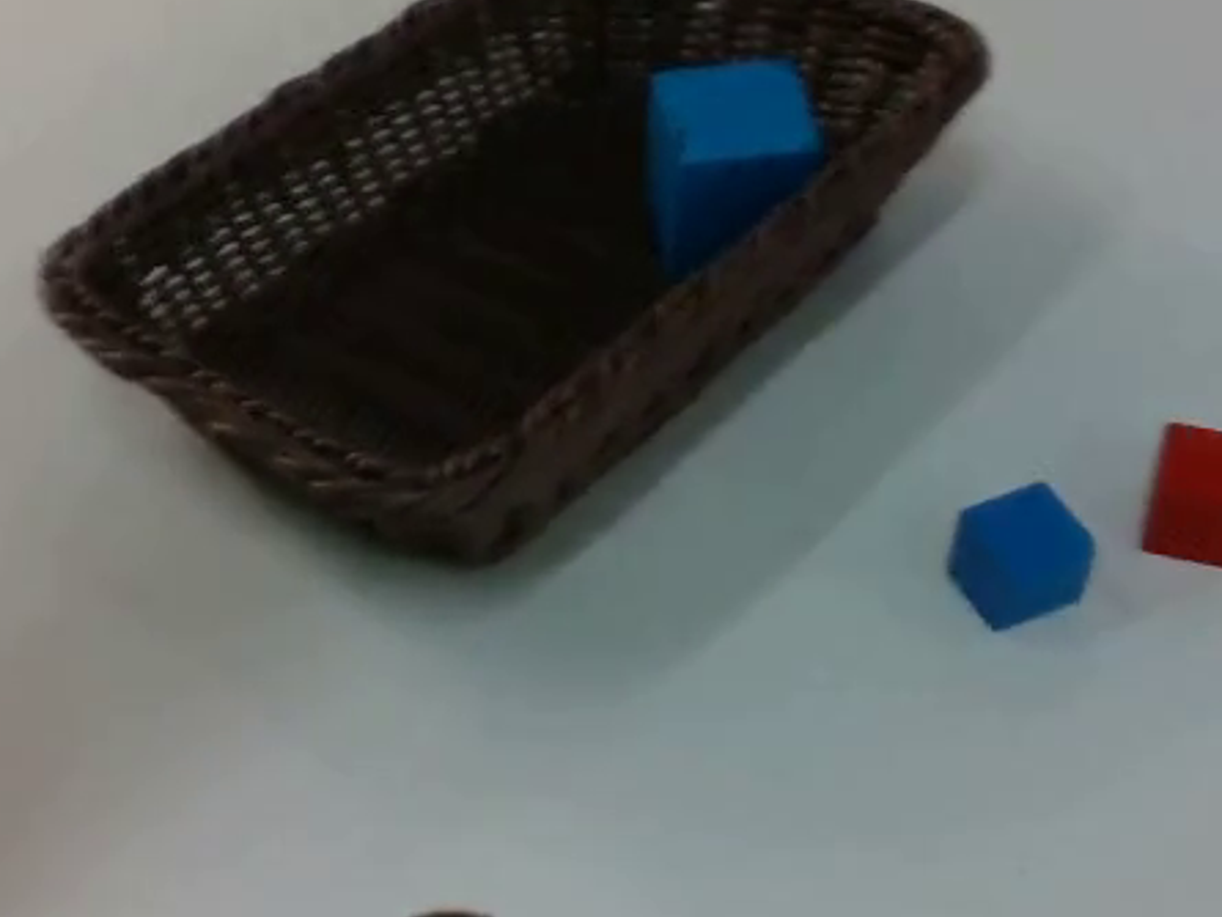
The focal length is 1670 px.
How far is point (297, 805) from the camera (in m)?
0.466
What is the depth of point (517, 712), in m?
0.483
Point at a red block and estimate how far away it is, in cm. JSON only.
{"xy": [1204, 506], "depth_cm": 48.8}
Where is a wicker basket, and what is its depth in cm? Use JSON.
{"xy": [391, 286], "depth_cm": 60.5}
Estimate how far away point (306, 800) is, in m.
0.467
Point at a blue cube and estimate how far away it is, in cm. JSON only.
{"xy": [731, 127], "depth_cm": 56.9}
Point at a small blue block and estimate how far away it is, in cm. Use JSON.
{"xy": [1020, 553], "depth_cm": 47.9}
